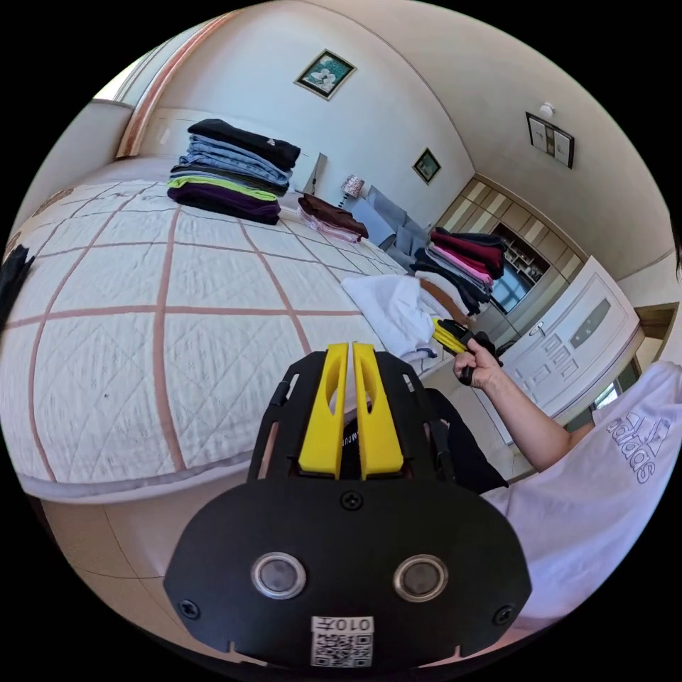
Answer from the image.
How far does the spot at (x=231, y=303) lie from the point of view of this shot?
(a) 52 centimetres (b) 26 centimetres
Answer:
b
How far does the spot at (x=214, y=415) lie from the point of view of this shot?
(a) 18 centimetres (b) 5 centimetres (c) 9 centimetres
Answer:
a
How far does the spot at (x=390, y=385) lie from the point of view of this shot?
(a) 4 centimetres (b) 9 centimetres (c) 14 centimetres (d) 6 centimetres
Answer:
b
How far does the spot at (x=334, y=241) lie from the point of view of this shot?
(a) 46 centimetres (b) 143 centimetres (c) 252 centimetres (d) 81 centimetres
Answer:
d
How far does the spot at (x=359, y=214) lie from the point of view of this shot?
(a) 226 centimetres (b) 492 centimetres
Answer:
a
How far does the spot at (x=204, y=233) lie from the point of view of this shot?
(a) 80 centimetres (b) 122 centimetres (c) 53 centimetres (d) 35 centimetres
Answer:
d
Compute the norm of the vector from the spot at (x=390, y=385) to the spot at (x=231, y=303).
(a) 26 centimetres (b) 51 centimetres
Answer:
a
